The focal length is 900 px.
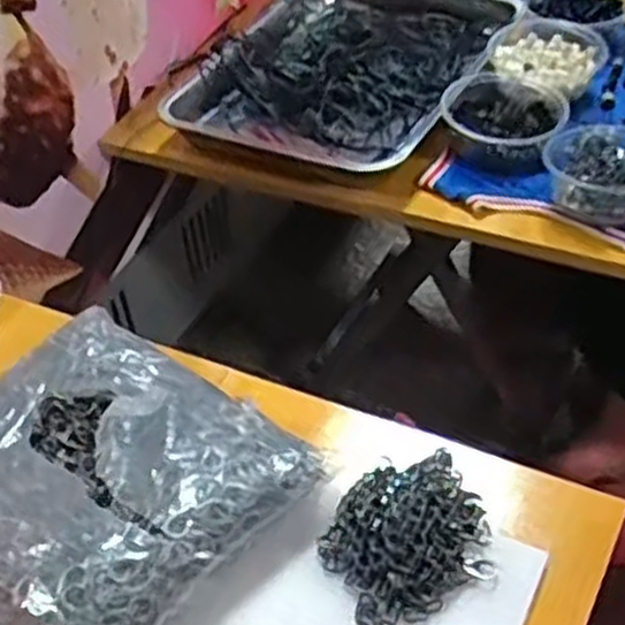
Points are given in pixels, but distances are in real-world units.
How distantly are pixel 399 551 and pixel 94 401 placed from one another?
0.246 metres

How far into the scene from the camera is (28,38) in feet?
2.767

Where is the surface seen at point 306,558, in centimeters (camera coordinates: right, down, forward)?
(-0.4, 15.9, 56.1)

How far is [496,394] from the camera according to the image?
114.3cm

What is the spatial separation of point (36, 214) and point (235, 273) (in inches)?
17.27

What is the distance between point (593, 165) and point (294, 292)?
606 mm

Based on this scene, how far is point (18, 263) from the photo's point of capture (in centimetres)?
89.4

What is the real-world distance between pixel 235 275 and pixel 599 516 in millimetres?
809

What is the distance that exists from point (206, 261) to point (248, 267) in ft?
0.247

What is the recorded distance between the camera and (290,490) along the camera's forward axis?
56.9cm

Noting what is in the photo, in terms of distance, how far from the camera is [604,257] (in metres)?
0.774

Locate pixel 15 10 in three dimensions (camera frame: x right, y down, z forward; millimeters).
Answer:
(-262, -261, 822)

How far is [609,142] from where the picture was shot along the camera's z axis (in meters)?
0.822

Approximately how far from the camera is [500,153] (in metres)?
0.831

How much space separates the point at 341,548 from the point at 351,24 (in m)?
0.665

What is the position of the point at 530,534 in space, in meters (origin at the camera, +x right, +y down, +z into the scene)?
(0.145, 0.149, 0.588)

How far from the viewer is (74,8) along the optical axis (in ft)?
2.895

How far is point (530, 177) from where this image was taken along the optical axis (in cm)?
81.9
